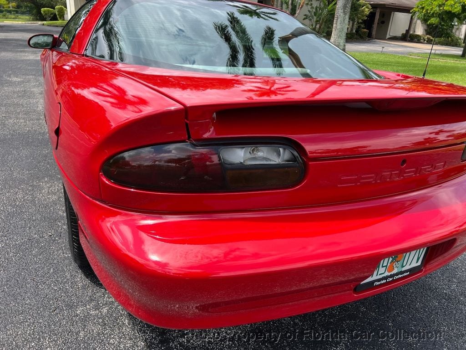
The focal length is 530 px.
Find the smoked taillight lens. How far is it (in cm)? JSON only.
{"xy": [205, 167], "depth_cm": 121.4}
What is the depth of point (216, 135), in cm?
119.9
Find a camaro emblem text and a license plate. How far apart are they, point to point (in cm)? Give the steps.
Camaro emblem text: pixel (389, 175), depth ≈ 134.9 cm
License plate: pixel (394, 269), depth ≈ 142.3 cm
Gap in the image plane ≈ 25.6 cm
Depth gap = 142.3 - 134.9 = 7.4 cm
Distance = √(gap in the image plane² + depth gap²) = √(25.6² + 7.4²) = 26.6 cm
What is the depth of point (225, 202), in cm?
123.4
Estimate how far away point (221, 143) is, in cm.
121.4
